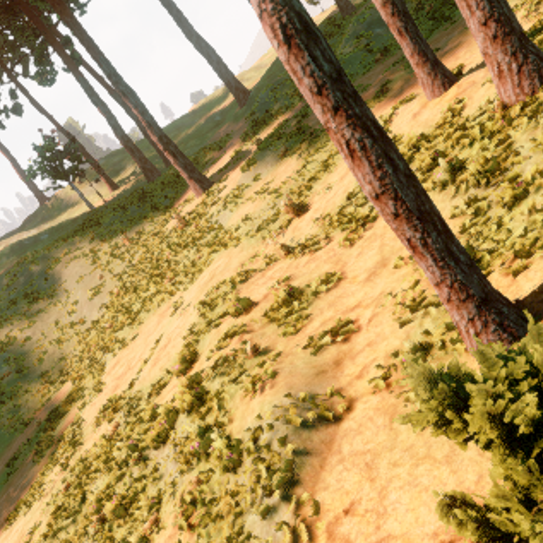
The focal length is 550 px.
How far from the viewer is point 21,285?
33586 millimetres

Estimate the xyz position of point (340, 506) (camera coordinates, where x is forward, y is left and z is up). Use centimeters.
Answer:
(711, -92, -317)

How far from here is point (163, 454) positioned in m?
11.6

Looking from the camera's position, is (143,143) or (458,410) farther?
(143,143)

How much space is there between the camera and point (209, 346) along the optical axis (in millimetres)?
13643

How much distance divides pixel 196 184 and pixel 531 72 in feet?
64.4

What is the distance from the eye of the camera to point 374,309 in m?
10.5

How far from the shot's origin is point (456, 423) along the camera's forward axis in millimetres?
2201

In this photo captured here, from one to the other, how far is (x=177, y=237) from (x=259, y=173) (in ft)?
17.5

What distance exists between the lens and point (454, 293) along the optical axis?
711 centimetres

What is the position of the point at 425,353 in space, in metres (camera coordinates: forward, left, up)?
(8.38, -2.38, -1.30)

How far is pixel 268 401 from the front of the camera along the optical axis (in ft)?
30.5

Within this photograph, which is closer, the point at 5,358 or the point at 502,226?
the point at 502,226

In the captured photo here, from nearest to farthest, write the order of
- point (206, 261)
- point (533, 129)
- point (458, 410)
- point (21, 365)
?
point (458, 410) → point (533, 129) → point (206, 261) → point (21, 365)

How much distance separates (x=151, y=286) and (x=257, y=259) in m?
7.51

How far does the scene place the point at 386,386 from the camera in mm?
8404

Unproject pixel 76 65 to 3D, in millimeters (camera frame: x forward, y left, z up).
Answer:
(36454, 12526, 12972)

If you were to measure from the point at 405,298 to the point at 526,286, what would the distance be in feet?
8.05

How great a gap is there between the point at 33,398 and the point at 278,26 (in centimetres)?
2390

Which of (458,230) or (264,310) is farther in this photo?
(264,310)

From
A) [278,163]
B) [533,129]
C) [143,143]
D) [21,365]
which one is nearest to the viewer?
[533,129]

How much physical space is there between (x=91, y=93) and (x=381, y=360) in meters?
33.7

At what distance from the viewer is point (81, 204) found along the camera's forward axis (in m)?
48.6
